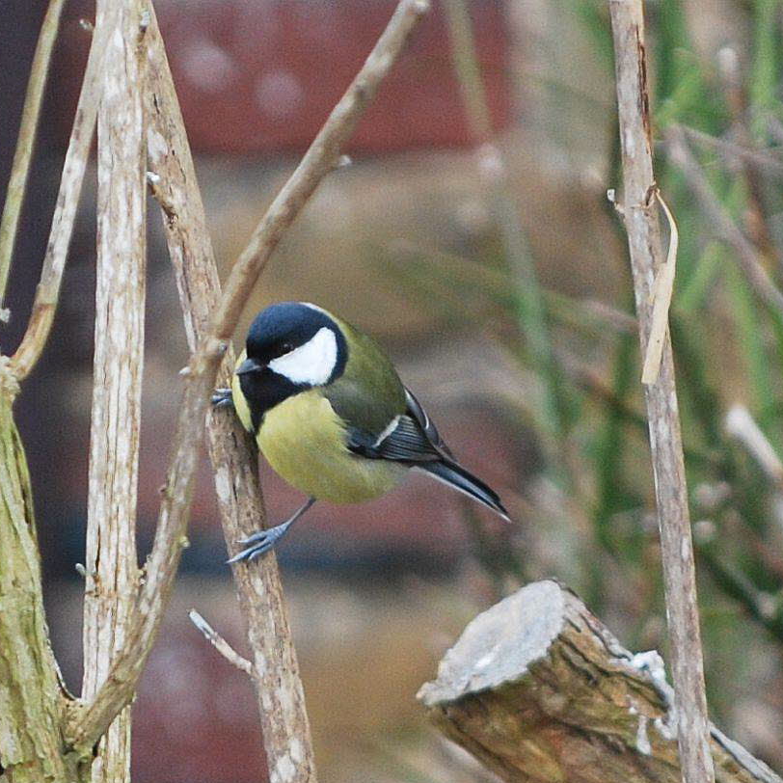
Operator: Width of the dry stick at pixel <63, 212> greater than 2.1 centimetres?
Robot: No
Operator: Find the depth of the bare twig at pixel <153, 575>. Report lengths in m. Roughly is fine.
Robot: 0.81 metres
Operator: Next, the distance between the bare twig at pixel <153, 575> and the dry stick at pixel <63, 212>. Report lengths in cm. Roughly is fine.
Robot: 17 centimetres
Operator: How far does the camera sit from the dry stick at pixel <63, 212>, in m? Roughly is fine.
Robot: 0.88 metres
